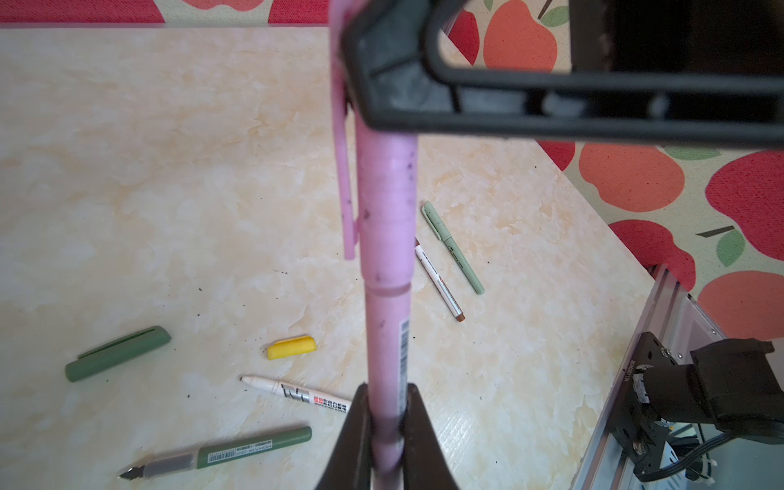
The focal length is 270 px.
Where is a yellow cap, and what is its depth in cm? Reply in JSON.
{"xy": [291, 346], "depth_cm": 24.8}
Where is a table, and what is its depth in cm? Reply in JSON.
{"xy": [169, 170], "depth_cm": 28.6}
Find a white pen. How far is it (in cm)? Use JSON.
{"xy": [297, 393], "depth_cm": 23.6}
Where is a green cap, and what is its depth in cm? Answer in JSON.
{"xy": [115, 353], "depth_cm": 20.3}
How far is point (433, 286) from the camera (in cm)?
34.2
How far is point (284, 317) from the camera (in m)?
0.266
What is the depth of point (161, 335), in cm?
21.8
